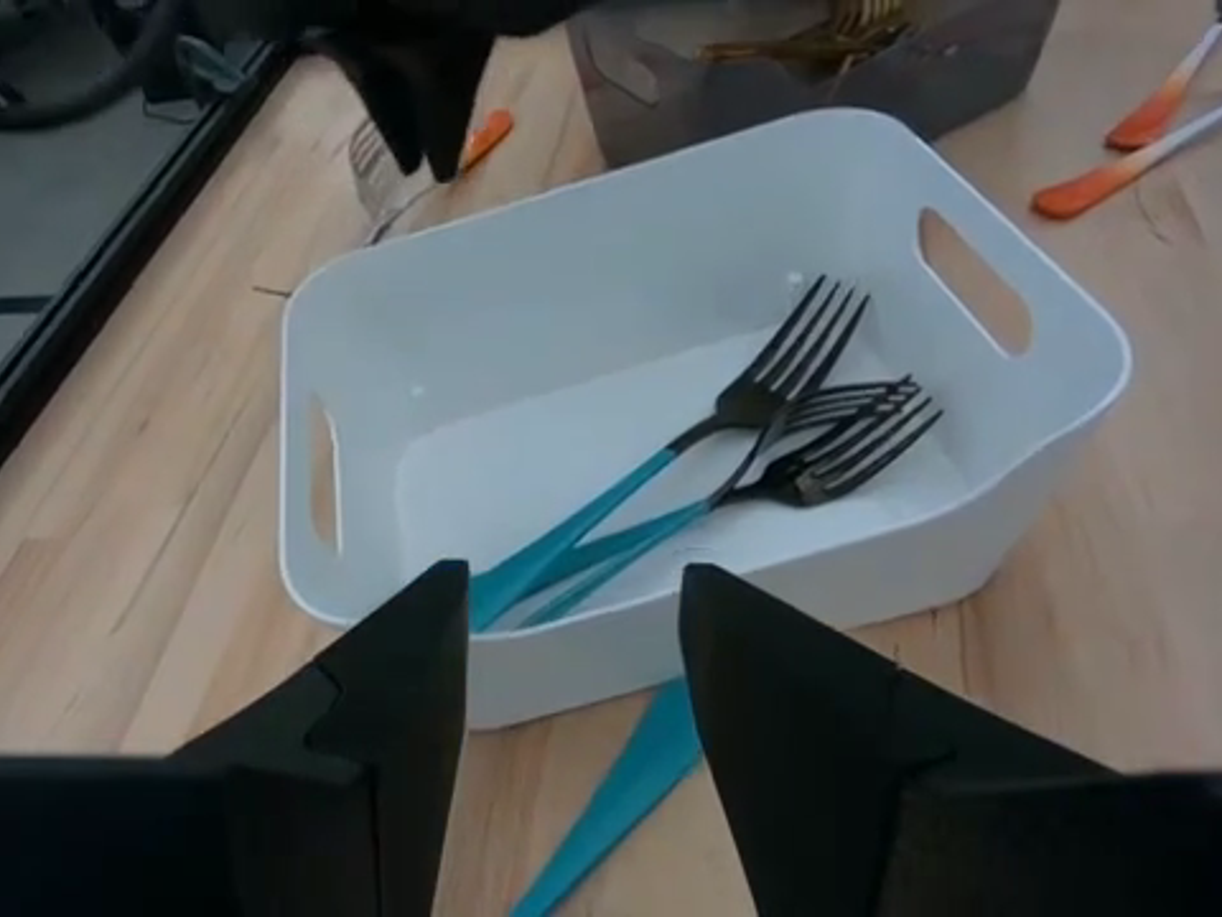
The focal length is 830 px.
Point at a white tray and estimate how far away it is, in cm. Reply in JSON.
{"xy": [512, 345], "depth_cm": 29.8}
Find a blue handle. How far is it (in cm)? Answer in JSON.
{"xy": [658, 760], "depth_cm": 22.0}
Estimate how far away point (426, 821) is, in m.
0.078
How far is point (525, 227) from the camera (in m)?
0.270
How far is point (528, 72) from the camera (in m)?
0.490
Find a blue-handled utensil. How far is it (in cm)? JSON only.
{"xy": [782, 378], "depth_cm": 28.5}
